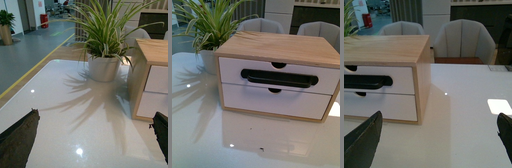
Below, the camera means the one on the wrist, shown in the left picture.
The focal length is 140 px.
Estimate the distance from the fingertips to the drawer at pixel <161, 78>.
33.0 cm
